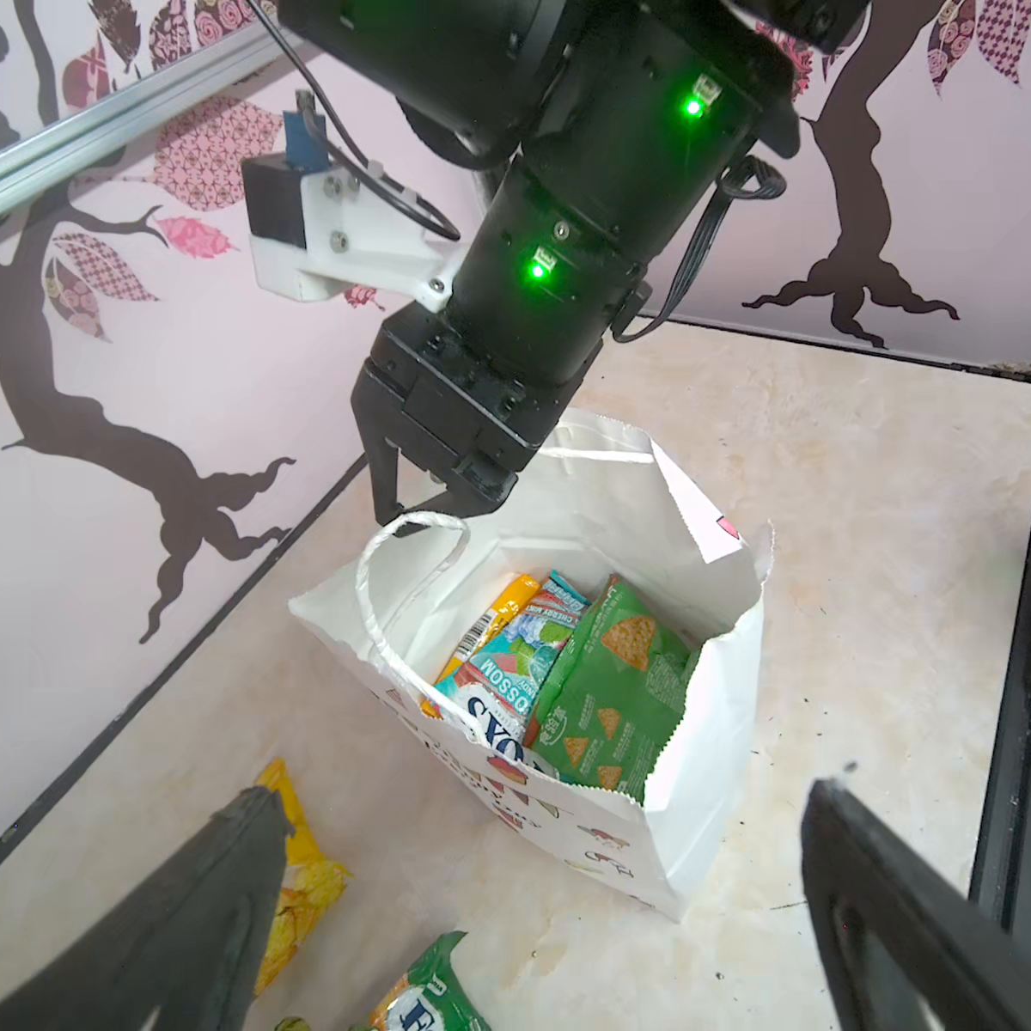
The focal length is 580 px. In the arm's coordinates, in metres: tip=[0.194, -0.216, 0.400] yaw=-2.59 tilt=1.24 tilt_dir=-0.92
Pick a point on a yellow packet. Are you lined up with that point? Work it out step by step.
Yellow packet: at (316, 878)
Spot straight below the gripper: (682, 1009)
Error right in the image ~ -0.255 m
Error up in the image ~ 0.074 m
Image right, in the arm's axes = (cos(yaw), sin(yaw)) = (cos(-2.59), sin(-2.59)) = (-0.852, -0.524)
Image up, in the arm's axes = (-sin(yaw), cos(yaw)) = (0.524, -0.852)
Move = error right * image right + error up * image up = -0.255 * (-0.852, -0.524) + 0.074 * (0.524, -0.852) = (0.256, 0.071) m
Goal = tip + move = (0.194, -0.216) + (0.256, 0.071) = (0.450, -0.145) m
Distance to move = sqrt(0.256**2 + 0.071**2) = 0.266 m
Lined up (within 0.02 m)? 0.266 >= 0.02, so no
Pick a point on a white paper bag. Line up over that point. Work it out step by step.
White paper bag: at (603, 509)
Spot straight below the gripper: (682, 1009)
Error right in the image ~ 0.003 m
Error up in the image ~ 0.230 m
Image right, in the arm's axes = (cos(yaw), sin(yaw)) = (cos(-2.59), sin(-2.59)) = (-0.852, -0.524)
Image up, in the arm's axes = (-sin(yaw), cos(yaw)) = (0.524, -0.852)
Move = error right * image right + error up * image up = 0.003 * (-0.852, -0.524) + 0.230 * (0.524, -0.852) = (0.118, -0.198) m
Goal = tip + move = (0.194, -0.216) + (0.118, -0.198) = (0.312, -0.414) m
Distance to move = sqrt(0.118**2 + (-0.198)**2) = 0.230 m
Lined up before the move (within 0.02 m)? 0.230 >= 0.02, so no
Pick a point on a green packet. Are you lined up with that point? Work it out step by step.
Green packet: at (608, 706)
Spot straight below the gripper: (682, 1009)
Error right in the image ~ -0.015 m
Error up in the image ~ 0.141 m
Image right, in the arm's axes = (cos(yaw), sin(yaw)) = (cos(-2.59), sin(-2.59)) = (-0.852, -0.524)
Image up, in the arm's axes = (-sin(yaw), cos(yaw)) = (0.524, -0.852)
Move = error right * image right + error up * image up = -0.015 * (-0.852, -0.524) + 0.141 * (0.524, -0.852) = (0.087, -0.112) m
Goal = tip + move = (0.194, -0.216) + (0.087, -0.112) = (0.281, -0.328) m
Distance to move = sqrt(0.087**2 + (-0.112)**2) = 0.142 m
Lined up (within 0.02 m)? 0.142 >= 0.02, so no
